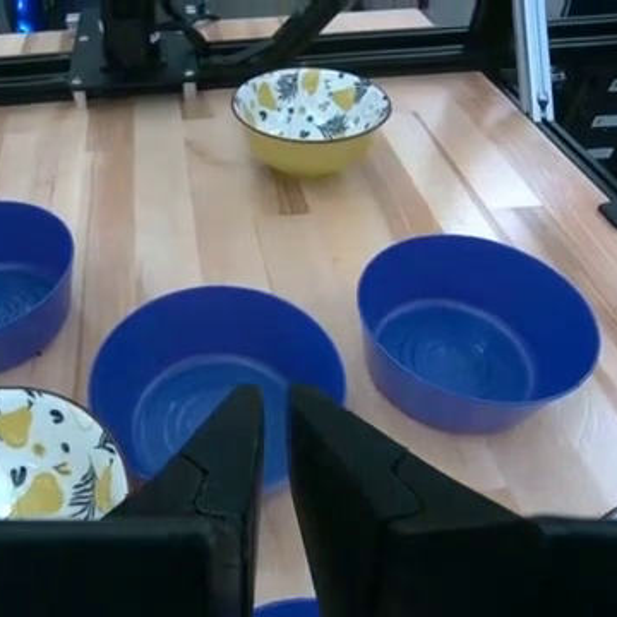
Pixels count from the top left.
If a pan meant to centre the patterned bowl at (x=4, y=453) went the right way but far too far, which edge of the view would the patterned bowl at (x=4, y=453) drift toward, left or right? Right
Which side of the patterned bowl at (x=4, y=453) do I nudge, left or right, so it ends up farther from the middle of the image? Right
